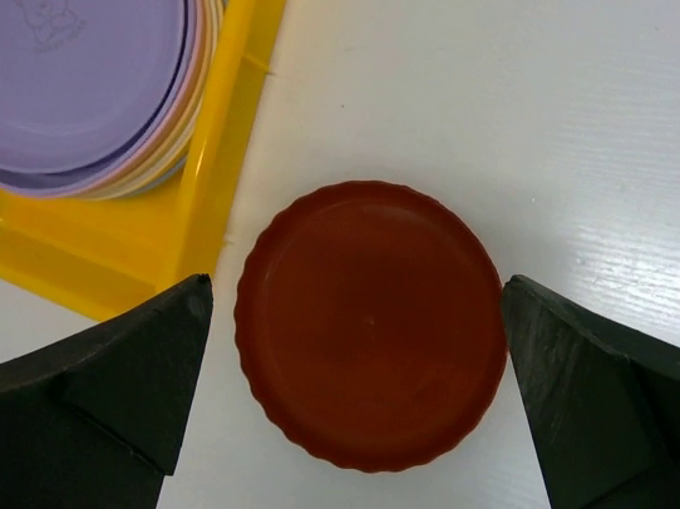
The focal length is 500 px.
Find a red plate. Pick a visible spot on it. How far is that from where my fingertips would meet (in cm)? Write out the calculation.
Where the fingertips would meet: pixel (356, 286), depth ~ 14.9 cm
Red plate: pixel (371, 345), depth ~ 30.8 cm
Forward = object depth - fingertip depth = 30.8 - 14.9 = 15.9 cm
Right of the fingertips ~ 0.7 cm
Down from the fingertips ~ 6.0 cm
Total distance = sqrt(forward**2 + right**2 + down**2) = sqrt(15.9**2 + 0.7**2 + 6.0**2) = 17.0 cm
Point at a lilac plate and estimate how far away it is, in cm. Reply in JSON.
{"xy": [70, 16], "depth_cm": 32.7}
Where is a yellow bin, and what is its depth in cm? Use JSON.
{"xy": [95, 257], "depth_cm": 38.2}
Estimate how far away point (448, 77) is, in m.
0.307
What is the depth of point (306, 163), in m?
0.333
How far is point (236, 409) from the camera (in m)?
0.334
